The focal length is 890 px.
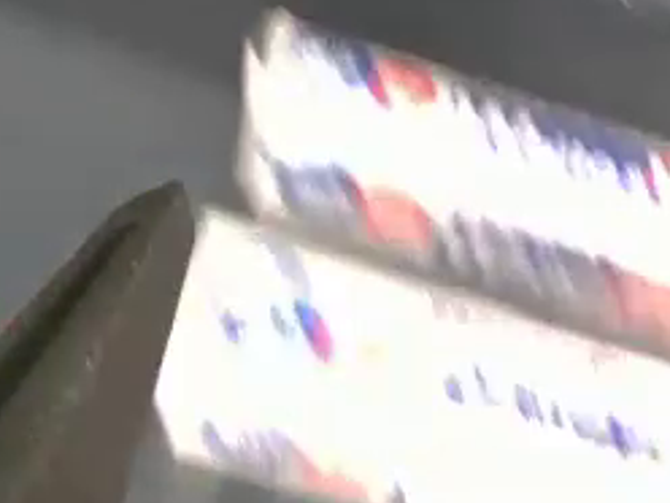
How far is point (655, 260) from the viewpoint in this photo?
0.295m

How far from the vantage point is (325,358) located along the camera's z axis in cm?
25.1

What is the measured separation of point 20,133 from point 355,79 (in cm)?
11.1

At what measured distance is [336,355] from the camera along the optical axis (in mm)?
250

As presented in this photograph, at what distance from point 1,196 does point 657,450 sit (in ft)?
0.685

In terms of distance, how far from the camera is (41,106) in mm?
310

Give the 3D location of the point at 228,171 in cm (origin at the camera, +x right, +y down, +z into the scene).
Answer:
(-3.6, -2.8, 31.0)

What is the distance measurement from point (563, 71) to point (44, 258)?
231mm

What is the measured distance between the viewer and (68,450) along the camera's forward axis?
0.293ft

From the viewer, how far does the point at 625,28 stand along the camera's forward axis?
41.3cm

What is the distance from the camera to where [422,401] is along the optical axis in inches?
9.72

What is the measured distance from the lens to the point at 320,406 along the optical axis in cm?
25.8

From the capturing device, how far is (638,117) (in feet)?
1.245

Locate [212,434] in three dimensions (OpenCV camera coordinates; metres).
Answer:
(-0.033, 0.050, 0.251)

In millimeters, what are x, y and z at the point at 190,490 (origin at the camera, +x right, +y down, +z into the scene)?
(-37, 63, 242)

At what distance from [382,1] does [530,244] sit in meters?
0.143

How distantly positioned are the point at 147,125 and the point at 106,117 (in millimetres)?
13

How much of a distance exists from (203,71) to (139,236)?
0.765ft
